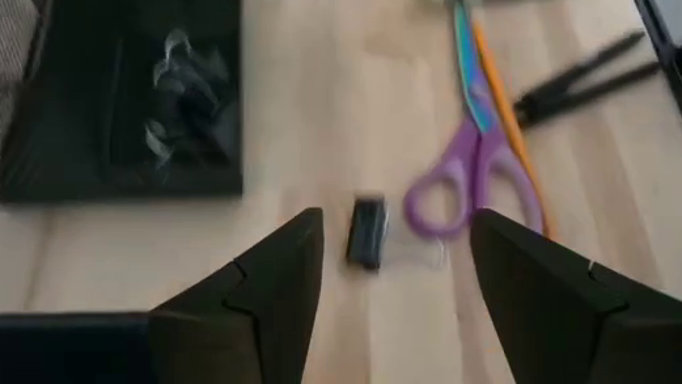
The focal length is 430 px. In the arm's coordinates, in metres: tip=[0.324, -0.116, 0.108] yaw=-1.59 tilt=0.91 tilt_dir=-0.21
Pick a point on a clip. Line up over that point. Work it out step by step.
Clip: pixel (367, 231)
Going straight down, the gripper lands at: (331, 305)
Offset right in the image ≈ 0.015 m
Offset up in the image ≈ 0.035 m
Image right, in the arm's axes = (cos(yaw), sin(yaw)) = (cos(-1.59), sin(-1.59)) = (-0.019, -1.000)
Image up, in the arm's axes = (-sin(yaw), cos(yaw)) = (1.000, -0.019)
Move = offset right * image right + offset up * image up = 0.015 * (-0.019, -1.000) + 0.035 * (1.000, -0.019) = (0.035, -0.016) m
New position = tip + move = (0.324, -0.116) + (0.035, -0.016) = (0.359, -0.132) m
Distance to move = sqrt(0.035^2 + (-0.016)^2) = 0.038 m
Lined up before the move (within 0.02 m)? 0.038 >= 0.02, so no
